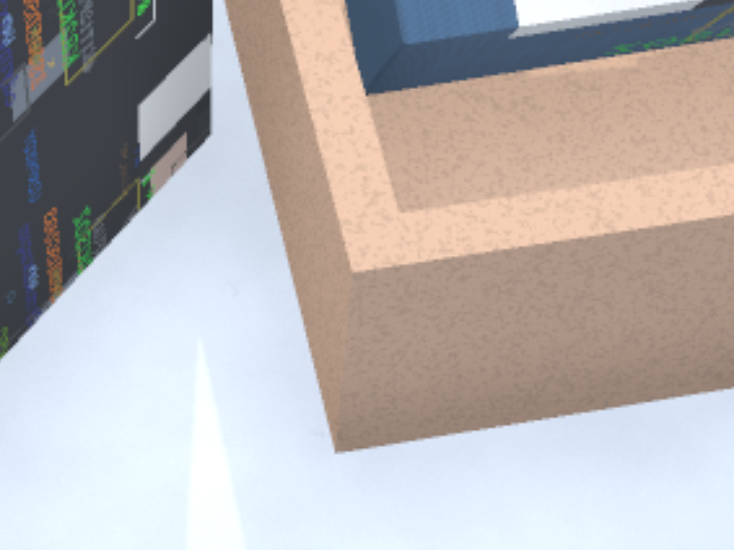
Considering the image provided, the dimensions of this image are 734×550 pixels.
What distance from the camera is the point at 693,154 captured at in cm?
59.7

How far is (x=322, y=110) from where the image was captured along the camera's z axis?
1.661 feet

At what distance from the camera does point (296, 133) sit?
529mm

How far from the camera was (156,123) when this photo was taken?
0.560 metres

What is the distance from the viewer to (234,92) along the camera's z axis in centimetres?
60.3

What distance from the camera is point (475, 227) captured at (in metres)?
0.491

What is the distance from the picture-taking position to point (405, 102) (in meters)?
0.601
